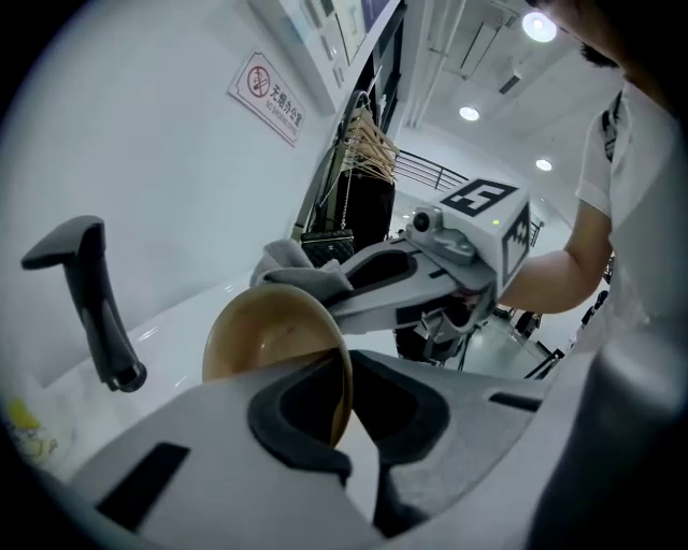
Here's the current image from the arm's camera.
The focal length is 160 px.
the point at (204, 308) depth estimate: 9.3 inches
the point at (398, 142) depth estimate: 189.2 inches
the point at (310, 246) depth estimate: 22.5 inches
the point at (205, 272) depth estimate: 10.7 inches
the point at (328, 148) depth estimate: 20.4 inches
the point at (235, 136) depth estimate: 8.5 inches
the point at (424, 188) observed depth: 214.9 inches
